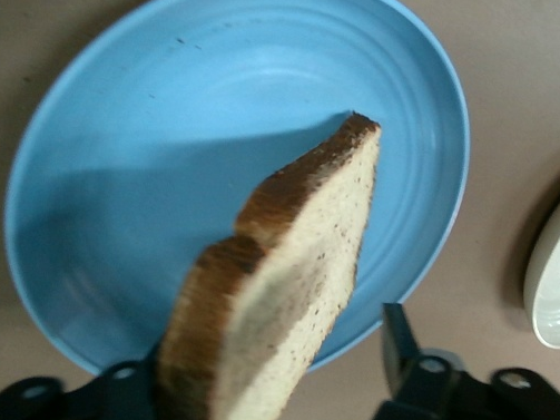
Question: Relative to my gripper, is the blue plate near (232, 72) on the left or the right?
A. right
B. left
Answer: B. left

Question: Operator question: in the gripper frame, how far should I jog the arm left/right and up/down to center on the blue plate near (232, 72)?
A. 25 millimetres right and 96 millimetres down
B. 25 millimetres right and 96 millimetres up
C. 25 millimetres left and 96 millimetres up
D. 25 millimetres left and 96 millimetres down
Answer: C. 25 millimetres left and 96 millimetres up

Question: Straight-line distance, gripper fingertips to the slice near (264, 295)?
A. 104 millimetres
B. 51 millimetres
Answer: B. 51 millimetres

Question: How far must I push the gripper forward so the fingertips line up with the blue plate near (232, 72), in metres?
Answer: 0.015 metres

